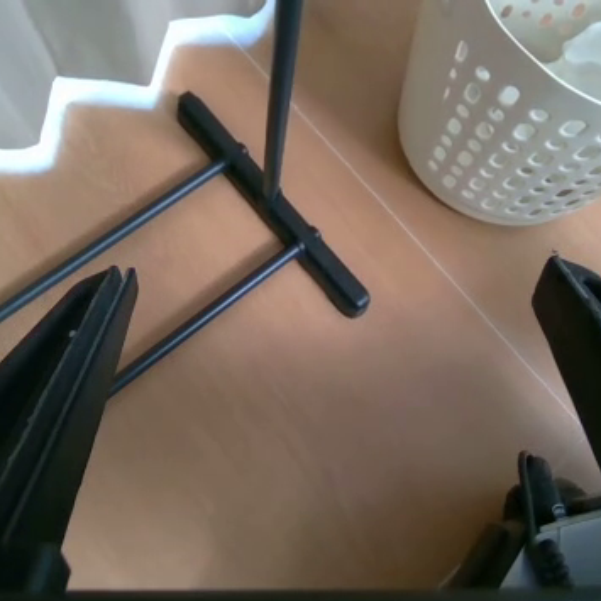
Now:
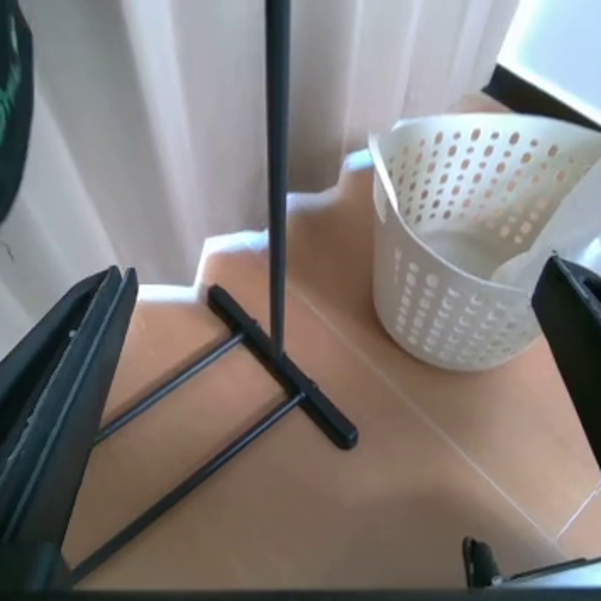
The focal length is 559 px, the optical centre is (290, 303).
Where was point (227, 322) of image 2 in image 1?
[204, 145]
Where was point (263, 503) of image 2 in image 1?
[247, 379]
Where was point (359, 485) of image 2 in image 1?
[367, 360]
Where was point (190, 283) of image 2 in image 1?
[147, 82]
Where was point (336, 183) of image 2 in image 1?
out of view
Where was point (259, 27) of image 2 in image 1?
out of view
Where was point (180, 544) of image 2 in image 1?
[143, 425]
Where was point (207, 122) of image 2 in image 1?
out of view
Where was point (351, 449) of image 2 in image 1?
[359, 317]
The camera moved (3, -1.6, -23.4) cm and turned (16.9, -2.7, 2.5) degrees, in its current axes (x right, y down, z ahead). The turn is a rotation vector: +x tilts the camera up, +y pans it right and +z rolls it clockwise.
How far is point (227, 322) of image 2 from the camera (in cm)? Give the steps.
Match in image 1: (204, 145)
Lens distortion: small
Without the rotation = (204, 145) rotated by (-16.9, 2.7, -2.5) degrees = (231, 317)
Shift in y = 317 − 322 = -5 px, too small to triangulate
Estimated depth ≈ 107.7 cm
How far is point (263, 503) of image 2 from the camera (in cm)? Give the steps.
Match in image 1: (247, 379)
Lens distortion: small
Without the rotation = (247, 379) rotated by (-16.9, 2.7, -2.5) degrees = (278, 560)
Shift in y = 560 − 503 = 57 px
Pixels from centre = 560 − 303 = 257 px
Depth = (focal length × move down − pixels from centre × move ahead) ÷ shift = (559 × (-1.6) − 257 × (-23.4)) ÷ 57 = (-894.4 − (-6013.8)) ÷ 57 = 5119.4 ÷ 57 = 89.8 cm
